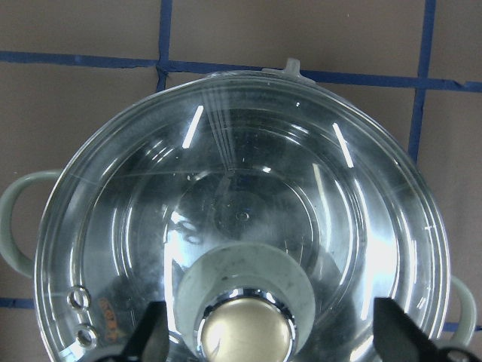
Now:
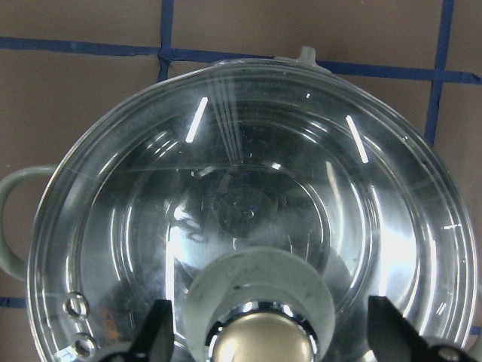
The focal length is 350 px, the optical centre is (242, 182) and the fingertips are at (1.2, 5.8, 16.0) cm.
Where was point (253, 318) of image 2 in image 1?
[238, 303]
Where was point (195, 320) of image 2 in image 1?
[187, 309]
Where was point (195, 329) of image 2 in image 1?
[187, 317]
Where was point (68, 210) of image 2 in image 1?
[72, 211]
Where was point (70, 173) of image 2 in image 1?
[73, 179]
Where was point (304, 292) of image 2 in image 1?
[286, 282]
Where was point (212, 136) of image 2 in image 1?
[207, 142]
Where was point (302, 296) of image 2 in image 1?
[284, 286]
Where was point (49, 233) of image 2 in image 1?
[54, 233]
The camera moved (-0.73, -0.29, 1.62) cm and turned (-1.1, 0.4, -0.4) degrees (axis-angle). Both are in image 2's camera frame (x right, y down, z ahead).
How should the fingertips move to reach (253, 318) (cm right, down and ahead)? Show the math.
In image 1: (238, 303)
Lens distortion: small
Corrected for the turn = (238, 303) rotated by (1.1, -0.4, 0.4) degrees = (235, 296)
Parallax in y = 296 - 318 = -22 px
Pixels from centre = 296 - 182 = 114 px
Depth = (focal length × move down - pixels from centre × move ahead) / parallax = (350 × (-0.29) - 114 × 1.62) / (-22) = (-101.5 - 184.68) / (-22) = -286.18 / (-22) = 13.0 cm
Right of the camera = (x - centre x) × depth / focal length = (253 - 242) × 13.0 / 350 = 0.4 cm
Down from the camera = (y - centre y) × depth / focal length = (318 - 182) × 13.0 / 350 = 5.1 cm
Offset = (right, down, depth) - fingertips = (0.4, 5.1, 13.0) - (1.2, 5.8, 16.0) = (-0.8, -0.7, -3.0) cm
Between the fingers? maybe
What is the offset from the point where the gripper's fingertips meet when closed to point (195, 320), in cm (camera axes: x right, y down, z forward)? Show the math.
In image 1: (187, 309)
Lens distortion: small
Corrected for the turn = (187, 309) rotated by (1.1, -0.4, 0.4) degrees = (184, 301)
Parallax in y = 301 - 320 = -19 px
Pixels from centre = 301 - 182 = 119 px
Depth = (focal length × move down - pixels from centre × move ahead) / parallax = (350 × (-0.29) - 119 × 1.62) / (-19) = (-101.5 - 192.78) / (-19) = -294.28 / (-19) = 15.5 cm
Right of the camera = (x - centre x) × depth / focal length = (195 - 242) × 15.5 / 350 = -2.1 cm
Down from the camera = (y - centre y) × depth / focal length = (320 - 182) × 15.5 / 350 = 6.1 cm
Offset = (right, down, depth) - fingertips = (-2.1, 6.1, 15.5) - (1.2, 5.8, 16.0) = (-3.3, 0.3, -0.5) cm
Between the fingers? maybe
